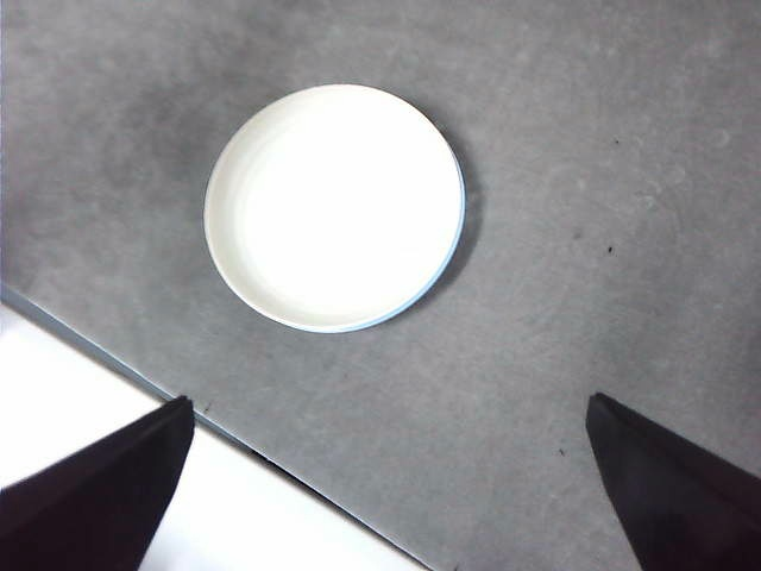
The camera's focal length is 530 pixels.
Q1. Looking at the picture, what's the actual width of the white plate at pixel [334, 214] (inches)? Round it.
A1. Something like 8 in.

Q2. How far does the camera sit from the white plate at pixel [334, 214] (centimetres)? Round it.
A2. Close to 44 cm.

